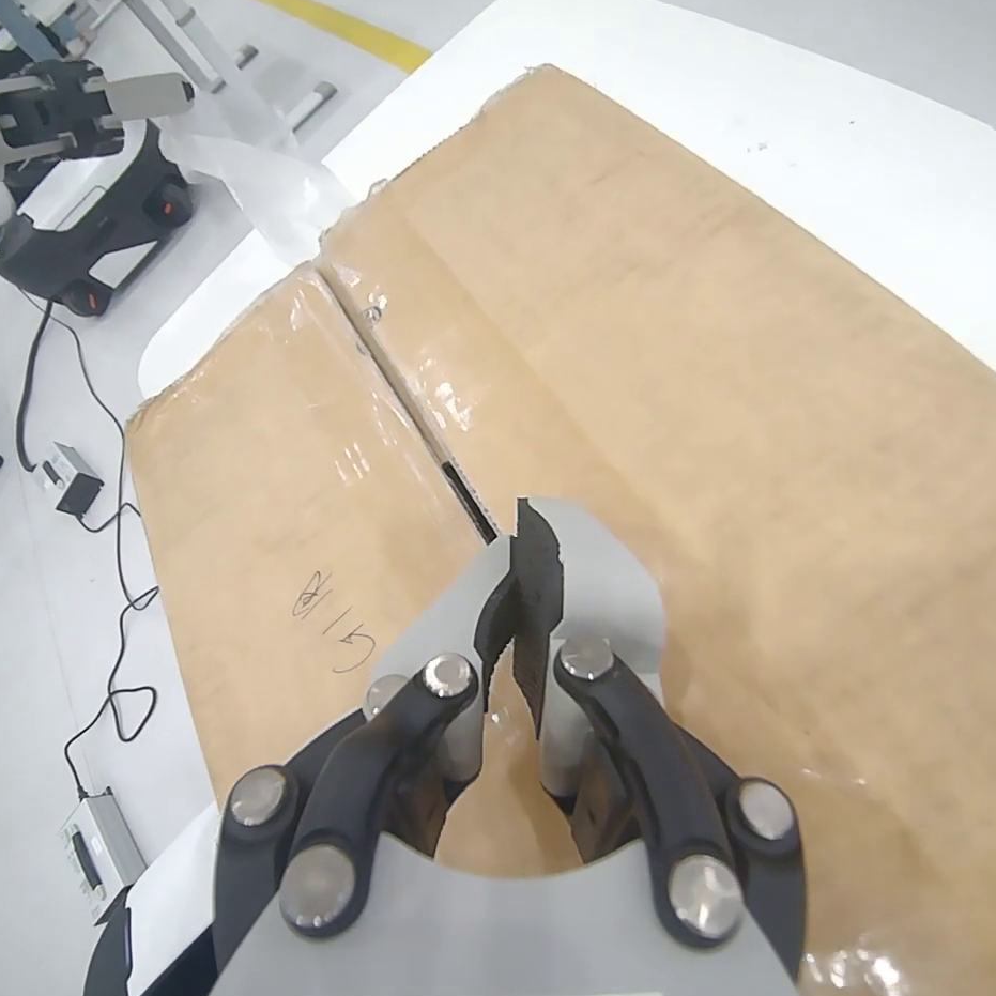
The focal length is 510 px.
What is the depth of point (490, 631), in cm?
10.1
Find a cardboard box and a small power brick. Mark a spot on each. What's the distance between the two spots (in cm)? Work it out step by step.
Cardboard box: pixel (924, 618), depth: about 10.3 cm
Small power brick: pixel (64, 474), depth: about 139.4 cm
Gap across the image: about 138.9 cm
Depth gap = 139.4 - 10.3 = 129.1 cm
Total distance = sqrt(gap across the image^2 + depth gap^2) = sqrt(138.9^2 + 129.1^2) = 189.6 cm
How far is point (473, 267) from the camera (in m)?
0.17
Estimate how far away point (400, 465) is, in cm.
15.9
